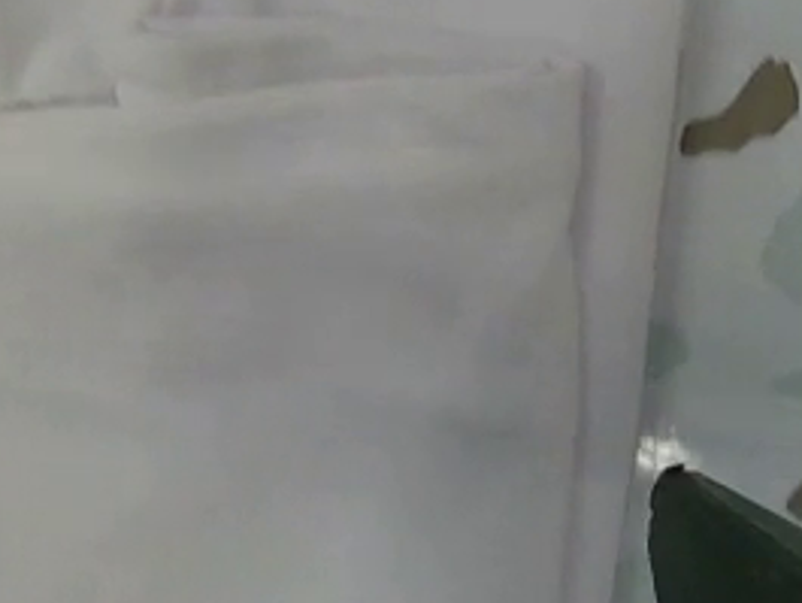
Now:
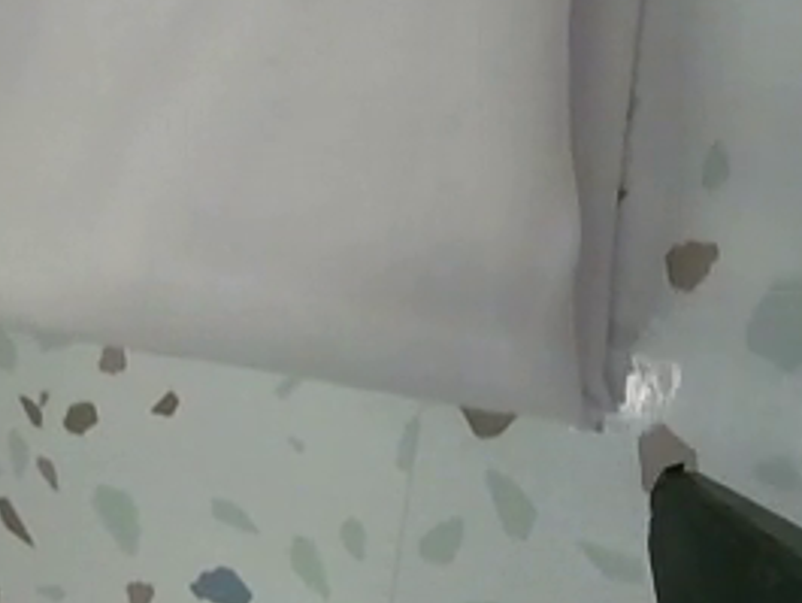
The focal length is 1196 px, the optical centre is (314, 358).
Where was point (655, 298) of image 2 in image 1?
out of view
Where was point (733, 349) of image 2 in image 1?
out of view
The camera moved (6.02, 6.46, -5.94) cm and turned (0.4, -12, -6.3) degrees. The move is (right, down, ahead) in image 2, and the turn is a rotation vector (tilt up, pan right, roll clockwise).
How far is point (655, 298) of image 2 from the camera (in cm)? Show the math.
Same point in image 1: out of view, so can't triangulate
Depth by eye ≈ 22.8 cm
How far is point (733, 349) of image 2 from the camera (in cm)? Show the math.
Same point in image 1: out of view, so can't triangulate
Depth by eye ≈ 22.1 cm
